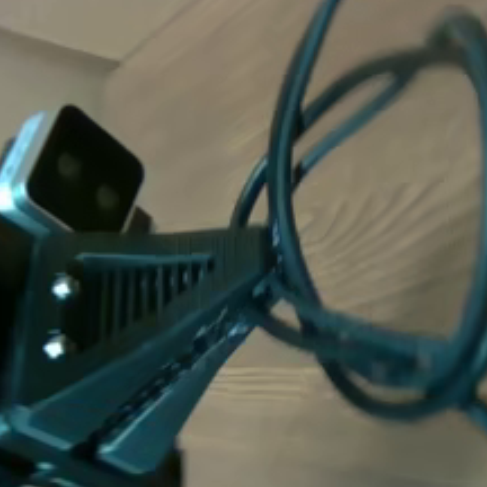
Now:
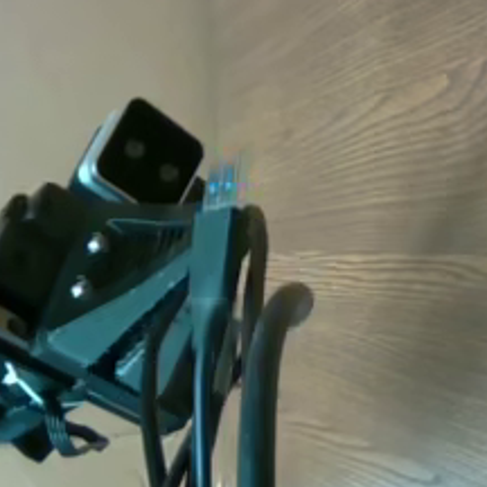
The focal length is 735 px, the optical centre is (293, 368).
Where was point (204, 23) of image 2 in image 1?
hidden
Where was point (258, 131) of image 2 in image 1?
hidden
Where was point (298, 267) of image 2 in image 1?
hidden
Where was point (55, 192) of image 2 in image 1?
moved
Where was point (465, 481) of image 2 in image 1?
out of view
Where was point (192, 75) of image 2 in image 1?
hidden
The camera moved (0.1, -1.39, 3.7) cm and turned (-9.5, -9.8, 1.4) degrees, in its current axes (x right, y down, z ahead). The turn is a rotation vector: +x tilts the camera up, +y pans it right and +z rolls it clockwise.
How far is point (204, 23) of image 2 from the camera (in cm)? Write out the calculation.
Match in image 1: hidden, so can't triangulate
Depth ≈ 89.5 cm
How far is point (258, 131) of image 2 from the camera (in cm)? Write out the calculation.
Match in image 1: hidden, so can't triangulate
Depth ≈ 79.1 cm
